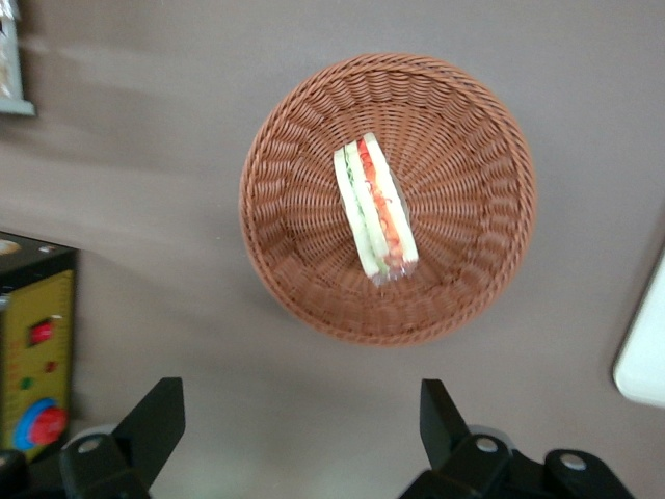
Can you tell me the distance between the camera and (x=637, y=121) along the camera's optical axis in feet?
1.361

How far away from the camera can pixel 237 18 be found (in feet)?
1.367

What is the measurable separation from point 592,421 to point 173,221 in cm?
57.3

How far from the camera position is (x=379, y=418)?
52.3 centimetres

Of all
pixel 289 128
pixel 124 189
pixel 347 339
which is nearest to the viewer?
pixel 289 128

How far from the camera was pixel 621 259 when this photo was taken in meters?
0.451

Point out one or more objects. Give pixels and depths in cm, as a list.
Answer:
- basket [281, 260]: 44.2 cm
- sandwich [375, 209]: 35.9 cm

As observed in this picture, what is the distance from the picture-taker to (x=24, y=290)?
0.416 m

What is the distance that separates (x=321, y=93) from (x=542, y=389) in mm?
435

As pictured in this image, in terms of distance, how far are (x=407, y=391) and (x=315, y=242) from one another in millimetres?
226

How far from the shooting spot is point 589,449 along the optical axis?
1.684 ft

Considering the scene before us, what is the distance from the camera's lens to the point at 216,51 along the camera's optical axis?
0.426m

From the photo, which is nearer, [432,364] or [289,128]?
[289,128]

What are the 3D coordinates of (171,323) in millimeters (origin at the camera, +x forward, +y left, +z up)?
(509, 207, -87)

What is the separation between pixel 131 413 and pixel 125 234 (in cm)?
41.7

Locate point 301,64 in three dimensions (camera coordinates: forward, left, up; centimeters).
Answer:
(42.4, 3.5, 20.0)

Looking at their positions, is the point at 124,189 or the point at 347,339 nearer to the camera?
the point at 347,339

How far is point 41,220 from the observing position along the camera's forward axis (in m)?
0.487
